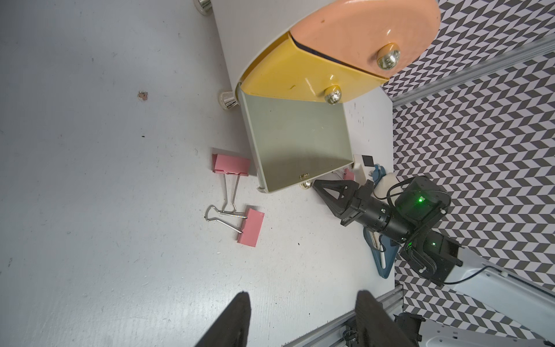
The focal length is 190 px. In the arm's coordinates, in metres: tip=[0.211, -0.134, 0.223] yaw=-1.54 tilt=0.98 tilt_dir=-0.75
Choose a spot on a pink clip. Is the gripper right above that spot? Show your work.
Pink clip: pixel (226, 164)
Going straight down, the gripper lands at: (293, 295)
Error right in the picture ~ 0.057 m, after correcting for the viewing angle (in raw pixels, the point is left of the landing spot)
Error up in the picture ~ 0.108 m
Picture right, in the arm's axes = (cos(yaw), sin(yaw)) = (cos(-1.54), sin(-1.54)) = (0.031, -1.000)
Picture up, in the arm's axes = (-sin(yaw), cos(yaw)) = (1.000, 0.031)
Move = error right * picture right + error up * picture up = 0.057 * (0.031, -1.000) + 0.108 * (1.000, 0.031) = (0.110, -0.054) m
Goal = tip + move = (0.211, -0.134) + (0.110, -0.054) = (0.321, -0.188) m
Length of the move = sqrt(0.110**2 + (-0.054)**2) = 0.123 m
Lined up (within 0.02 m)? 0.123 >= 0.02, so no
